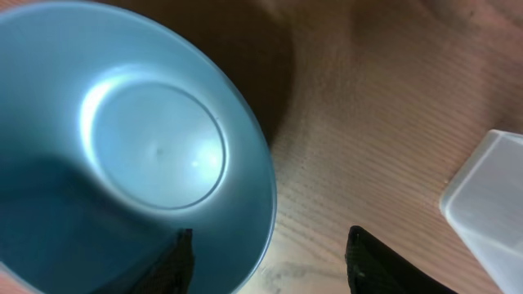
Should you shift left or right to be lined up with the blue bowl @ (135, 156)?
Left
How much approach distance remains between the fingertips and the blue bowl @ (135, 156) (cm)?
9.4 cm
